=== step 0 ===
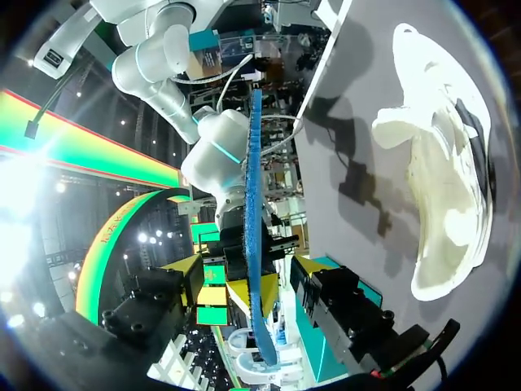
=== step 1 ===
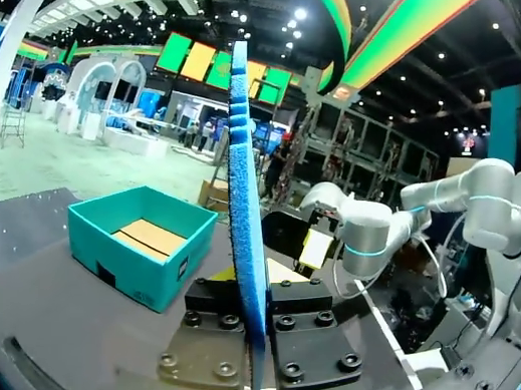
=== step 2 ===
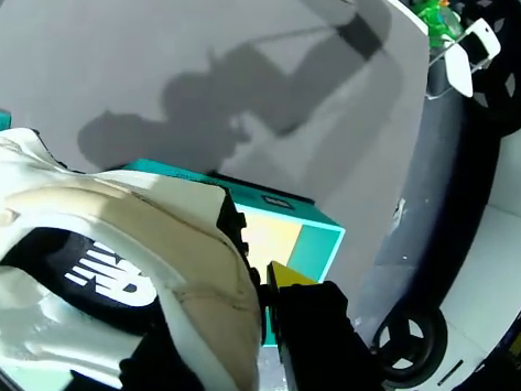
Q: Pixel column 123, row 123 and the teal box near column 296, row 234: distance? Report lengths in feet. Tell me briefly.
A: I get 1.4 feet.
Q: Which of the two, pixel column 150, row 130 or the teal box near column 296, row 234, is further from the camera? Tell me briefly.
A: That would be the teal box near column 296, row 234.
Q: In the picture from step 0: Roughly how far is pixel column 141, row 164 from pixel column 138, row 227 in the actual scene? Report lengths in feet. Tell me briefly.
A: Close to 6.1 feet.
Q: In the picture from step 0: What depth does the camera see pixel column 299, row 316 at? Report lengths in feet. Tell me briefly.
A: About 1.9 feet.
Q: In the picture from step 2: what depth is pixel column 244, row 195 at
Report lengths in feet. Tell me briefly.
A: The camera is 1.3 feet from pixel column 244, row 195.
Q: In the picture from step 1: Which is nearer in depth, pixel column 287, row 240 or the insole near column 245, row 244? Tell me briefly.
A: The insole near column 245, row 244 is nearer the lens.
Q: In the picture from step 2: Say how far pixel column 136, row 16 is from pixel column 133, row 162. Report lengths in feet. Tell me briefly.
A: About 1.0 feet.
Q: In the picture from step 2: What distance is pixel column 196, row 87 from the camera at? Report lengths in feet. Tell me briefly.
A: Looks like 1.3 feet.
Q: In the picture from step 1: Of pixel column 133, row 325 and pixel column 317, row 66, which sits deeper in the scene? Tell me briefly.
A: I think pixel column 317, row 66.
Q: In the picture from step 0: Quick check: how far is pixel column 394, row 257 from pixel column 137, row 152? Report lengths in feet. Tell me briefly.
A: Roughly 18.1 feet in a straight line.
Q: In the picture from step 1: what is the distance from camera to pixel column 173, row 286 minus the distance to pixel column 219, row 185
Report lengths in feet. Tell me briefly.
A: Just about -8.4 feet.
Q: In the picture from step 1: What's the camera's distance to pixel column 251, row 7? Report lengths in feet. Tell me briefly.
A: 12.9 feet, roughly.
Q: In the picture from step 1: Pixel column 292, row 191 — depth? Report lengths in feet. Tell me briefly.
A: The camera is 7.9 feet from pixel column 292, row 191.
